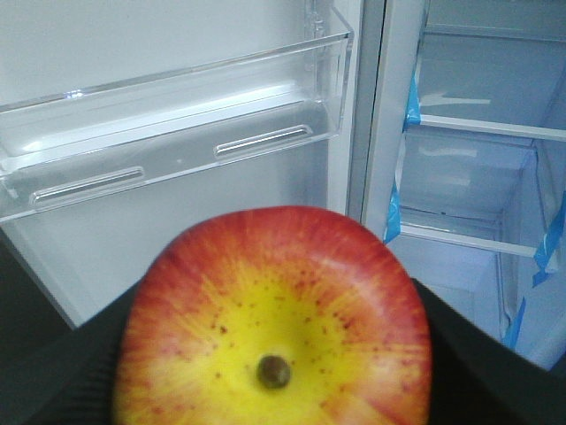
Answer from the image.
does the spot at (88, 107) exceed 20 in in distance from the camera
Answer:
No
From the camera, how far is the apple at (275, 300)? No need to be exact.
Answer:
About 4 in
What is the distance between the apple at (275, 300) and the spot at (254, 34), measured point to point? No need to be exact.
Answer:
About 12 in
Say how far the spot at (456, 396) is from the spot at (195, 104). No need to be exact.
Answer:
About 13 in
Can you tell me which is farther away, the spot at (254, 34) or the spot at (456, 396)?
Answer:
The spot at (254, 34)
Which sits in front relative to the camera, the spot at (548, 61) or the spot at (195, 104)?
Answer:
The spot at (195, 104)
